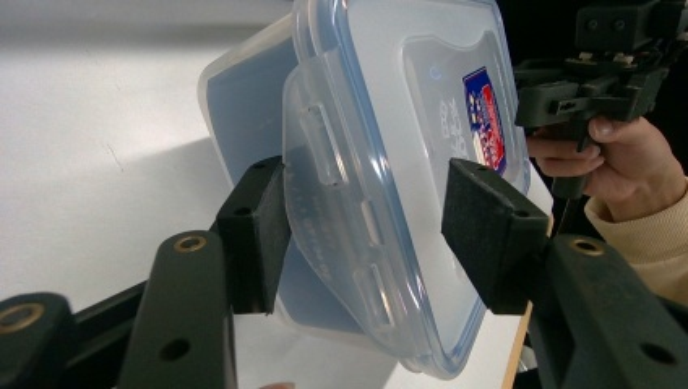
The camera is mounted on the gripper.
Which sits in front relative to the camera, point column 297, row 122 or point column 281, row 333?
point column 297, row 122

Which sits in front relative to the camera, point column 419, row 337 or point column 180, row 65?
point column 419, row 337

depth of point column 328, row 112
roughly 9.2 cm

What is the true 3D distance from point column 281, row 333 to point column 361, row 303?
roughly 5.4 cm

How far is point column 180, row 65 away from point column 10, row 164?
roughly 8.0 cm

